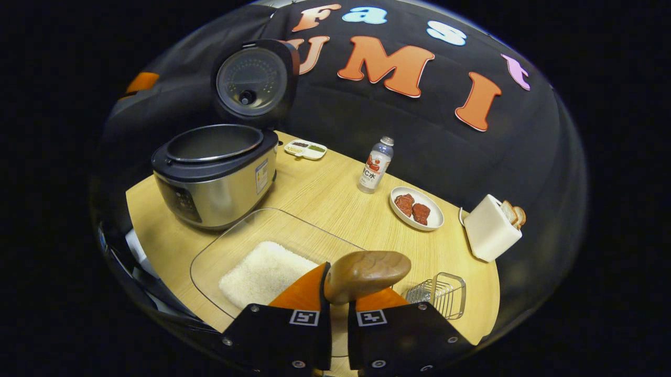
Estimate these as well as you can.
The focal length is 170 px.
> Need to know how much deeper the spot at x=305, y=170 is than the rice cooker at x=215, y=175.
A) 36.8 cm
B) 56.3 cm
A
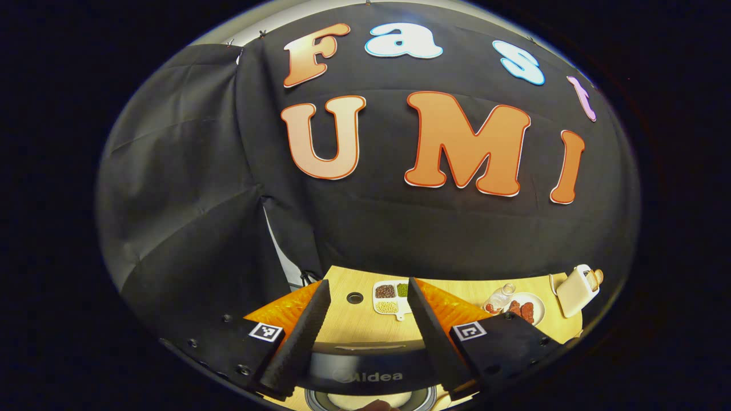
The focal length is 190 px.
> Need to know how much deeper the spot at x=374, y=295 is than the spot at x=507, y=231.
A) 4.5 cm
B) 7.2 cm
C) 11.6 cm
C
